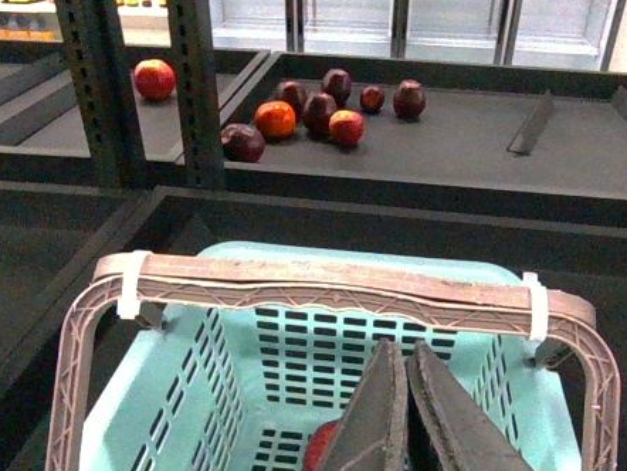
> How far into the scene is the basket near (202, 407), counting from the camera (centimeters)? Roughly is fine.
48
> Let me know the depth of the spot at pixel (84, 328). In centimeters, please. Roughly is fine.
31
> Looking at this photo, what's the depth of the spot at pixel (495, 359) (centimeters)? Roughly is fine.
46
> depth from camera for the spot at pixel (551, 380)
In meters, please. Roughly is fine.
0.37
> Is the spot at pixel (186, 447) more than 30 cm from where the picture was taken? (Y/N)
Y.
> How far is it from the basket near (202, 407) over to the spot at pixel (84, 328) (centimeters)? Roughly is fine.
20
